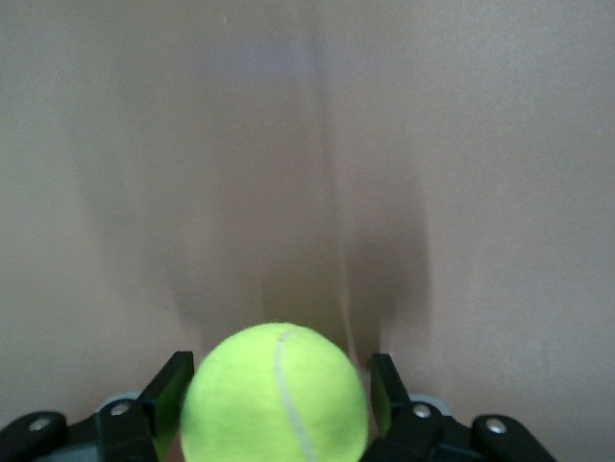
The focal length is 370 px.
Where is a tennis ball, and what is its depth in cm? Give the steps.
Location: (276, 395)
Opposite edges: (186, 392), (363, 392)
Size in pixels = 363 - 186 = 177 px
Real size ≈ 6.1 cm
Depth = focal length × real size / size in pixels = 370 × 6.1 / 177 = 12.8 cm
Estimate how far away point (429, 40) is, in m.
0.126
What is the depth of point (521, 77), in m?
0.122
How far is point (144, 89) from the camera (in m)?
0.149
